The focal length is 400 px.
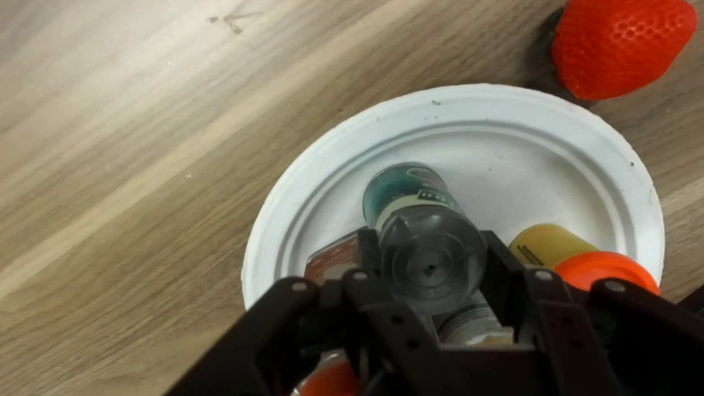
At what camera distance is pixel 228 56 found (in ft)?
0.616

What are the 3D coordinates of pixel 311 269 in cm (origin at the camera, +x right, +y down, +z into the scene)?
(-2.2, 3.6, 20.7)

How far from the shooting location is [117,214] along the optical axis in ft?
0.713

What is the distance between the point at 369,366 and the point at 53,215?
8.06 inches

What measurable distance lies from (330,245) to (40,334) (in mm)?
190

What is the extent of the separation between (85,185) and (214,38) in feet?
0.344

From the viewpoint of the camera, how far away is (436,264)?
149mm

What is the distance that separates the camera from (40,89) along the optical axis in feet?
0.635

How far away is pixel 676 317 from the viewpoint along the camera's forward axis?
4.10 inches

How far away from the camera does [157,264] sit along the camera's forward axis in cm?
22.8

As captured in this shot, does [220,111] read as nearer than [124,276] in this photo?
Yes

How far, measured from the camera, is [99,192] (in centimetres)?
21.3

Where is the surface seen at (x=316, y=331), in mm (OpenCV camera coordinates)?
(-11, 38, 115)

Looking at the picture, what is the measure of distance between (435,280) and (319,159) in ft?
0.246

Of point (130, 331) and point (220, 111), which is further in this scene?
point (130, 331)

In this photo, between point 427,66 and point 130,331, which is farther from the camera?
point 130,331

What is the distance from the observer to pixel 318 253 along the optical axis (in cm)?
21.5
